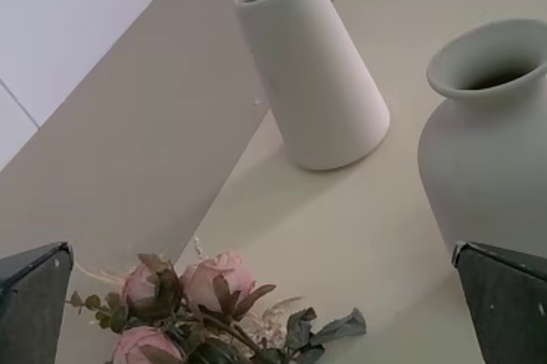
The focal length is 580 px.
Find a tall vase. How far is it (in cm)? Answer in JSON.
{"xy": [332, 117], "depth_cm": 39.6}
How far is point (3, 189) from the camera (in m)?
0.714
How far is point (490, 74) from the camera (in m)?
0.232
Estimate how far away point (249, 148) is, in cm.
50.6
